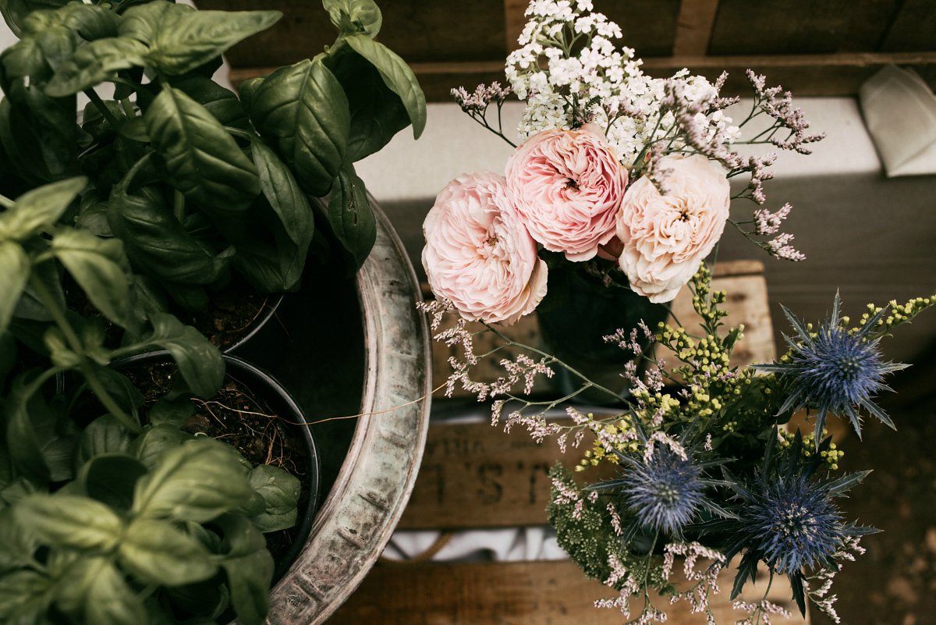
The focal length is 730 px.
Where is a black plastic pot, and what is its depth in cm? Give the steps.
Position in the image: (282, 411)
Opposite edges: (163, 351), (317, 510)
Size in pixels = sqrt((317 - 163)**2 + (510 - 351)**2) = 221 px
Real size ~ 12.3 cm
Depth = focal length * real size / size in pixels = 730 * 12.3 / 221 = 40.6 cm
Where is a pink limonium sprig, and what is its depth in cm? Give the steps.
Position in the image: (483, 104)
Opposite edges: (458, 87), (515, 144)
Size in pixels = sqrt((515 - 458)**2 + (144 - 87)**2) = 81 px
Real size ~ 4.6 cm
Depth = focal length * real size / size in pixels = 730 * 4.6 / 81 = 41.5 cm
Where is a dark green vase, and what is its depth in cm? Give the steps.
Position in the image: (590, 332)
Opposite edges: (593, 403), (594, 277)
Size in pixels = sqrt((594 - 593)**2 + (403 - 277)**2) = 126 px
Real size ~ 8.5 cm
Depth = focal length * real size / size in pixels = 730 * 8.5 / 126 = 49.2 cm
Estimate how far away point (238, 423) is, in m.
0.43
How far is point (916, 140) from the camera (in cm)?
67.7
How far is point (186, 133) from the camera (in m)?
0.32
